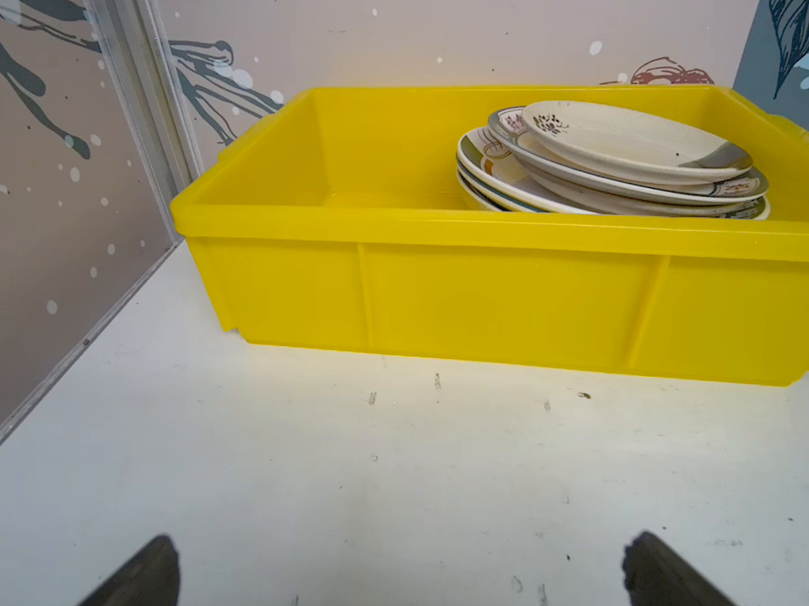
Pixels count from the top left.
Q: For alignment with the top plate at (633,145), what lateral step should the arm take?
A: Approximately 7.3 inches to the right.
Q: For alignment with the yellow plastic bin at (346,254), what lateral step should the arm take?
A: Approximately 1.0 inches to the left.
Q: By how much should the gripper move forward to bring its tips level with the top plate at (633,145)?
A: I'd say 11.8 inches.
